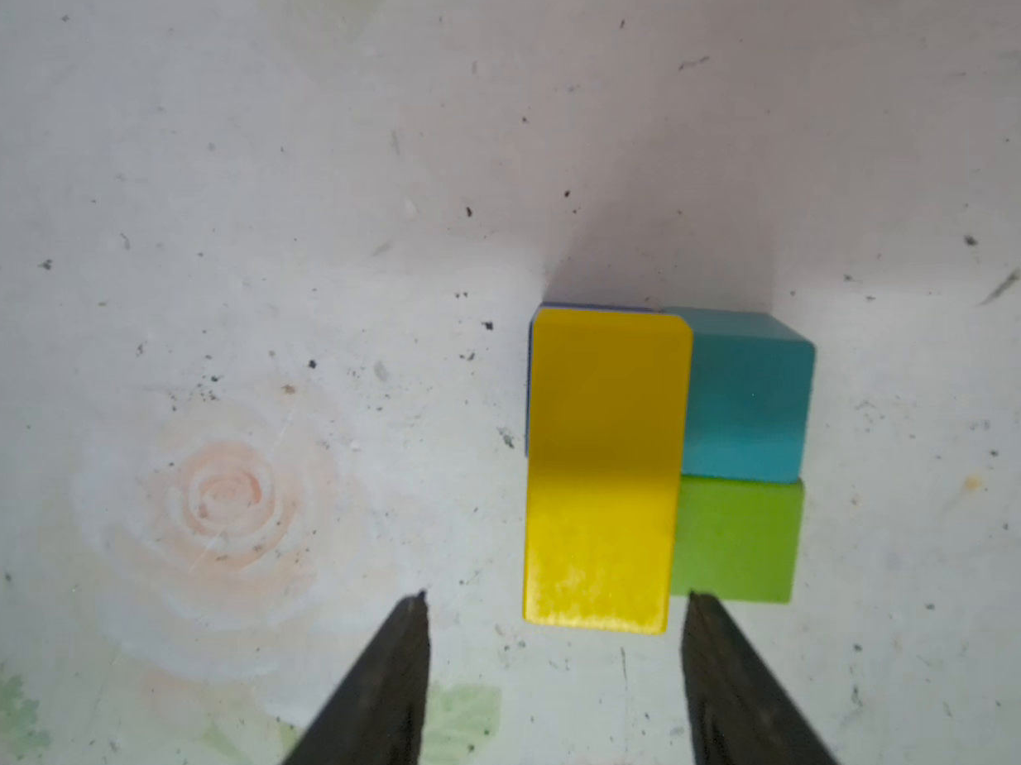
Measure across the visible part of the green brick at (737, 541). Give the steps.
Physical size: about 2.7 cm
Edges: (732, 600), (743, 481)
Size in pixels = sqrt((743 - 732)^2 + (600 - 481)^2) = 120 px
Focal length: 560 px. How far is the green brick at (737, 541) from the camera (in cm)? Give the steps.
Depth = focal length * physical size / size in pixels = 560 * 2.7 / 120 = 12.6 cm
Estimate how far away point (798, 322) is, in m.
0.146
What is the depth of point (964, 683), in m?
0.161
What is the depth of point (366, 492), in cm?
16.3
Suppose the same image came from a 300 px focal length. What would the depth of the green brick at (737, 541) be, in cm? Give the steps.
Depth = focal length * physical size / size in pixels = 300 * 2.7 / 120 = 6.8 cm
